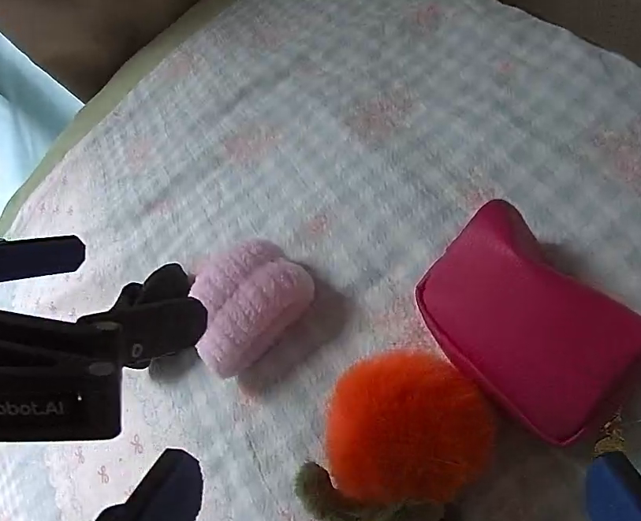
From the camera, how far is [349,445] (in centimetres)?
17.2

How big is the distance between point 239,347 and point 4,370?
16.2 cm

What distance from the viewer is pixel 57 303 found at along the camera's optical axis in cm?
43.3

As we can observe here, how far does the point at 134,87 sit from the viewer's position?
21.51 inches

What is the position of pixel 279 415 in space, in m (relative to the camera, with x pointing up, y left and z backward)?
(-0.087, 0.025, -0.263)

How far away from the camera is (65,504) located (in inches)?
13.03

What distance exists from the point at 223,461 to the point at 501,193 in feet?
0.738

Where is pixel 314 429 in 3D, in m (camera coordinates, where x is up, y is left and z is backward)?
(-0.090, 0.004, -0.249)

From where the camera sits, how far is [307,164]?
1.098 ft

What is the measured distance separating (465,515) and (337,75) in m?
0.319

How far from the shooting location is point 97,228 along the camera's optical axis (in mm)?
445

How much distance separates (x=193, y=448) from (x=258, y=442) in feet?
0.172

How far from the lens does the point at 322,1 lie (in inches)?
16.91

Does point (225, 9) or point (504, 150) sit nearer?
point (504, 150)

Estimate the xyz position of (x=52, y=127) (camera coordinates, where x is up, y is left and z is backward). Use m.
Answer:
(0.278, 0.542, -0.839)

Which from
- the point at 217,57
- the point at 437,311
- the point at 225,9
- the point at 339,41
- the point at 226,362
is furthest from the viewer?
the point at 225,9

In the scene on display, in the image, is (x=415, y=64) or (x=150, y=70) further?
(x=150, y=70)

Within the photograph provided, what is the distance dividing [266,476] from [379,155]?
0.682 ft

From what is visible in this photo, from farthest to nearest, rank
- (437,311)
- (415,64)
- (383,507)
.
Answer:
(415,64) → (437,311) → (383,507)

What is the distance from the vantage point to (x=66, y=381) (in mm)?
114

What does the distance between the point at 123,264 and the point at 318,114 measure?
20.5cm

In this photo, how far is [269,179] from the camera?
1.142 ft

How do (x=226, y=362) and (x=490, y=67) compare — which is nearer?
(x=226, y=362)
